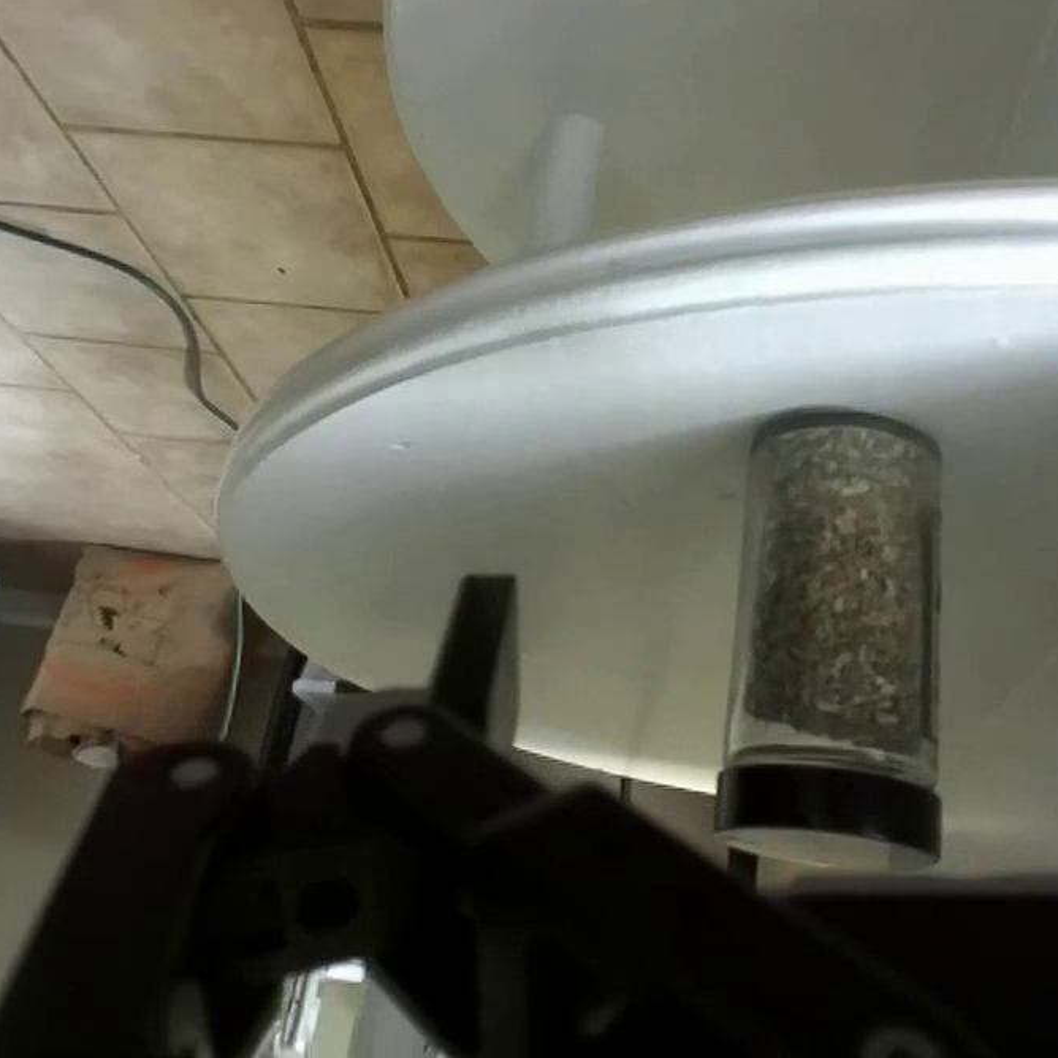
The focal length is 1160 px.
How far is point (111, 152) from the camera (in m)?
1.272
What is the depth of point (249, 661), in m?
2.667
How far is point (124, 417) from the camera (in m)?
1.932
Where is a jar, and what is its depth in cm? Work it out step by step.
Position in the image: (843, 583)
Endpoints: (736, 631), (935, 646)
Span in pixels = √((935 − 736)² + (646 − 631)²) = 200 px
Actual span ≈ 4.1 cm
Distance = focal length × actual span / span in pixels = 1160 × 4.1 / 200 = 23.8 cm
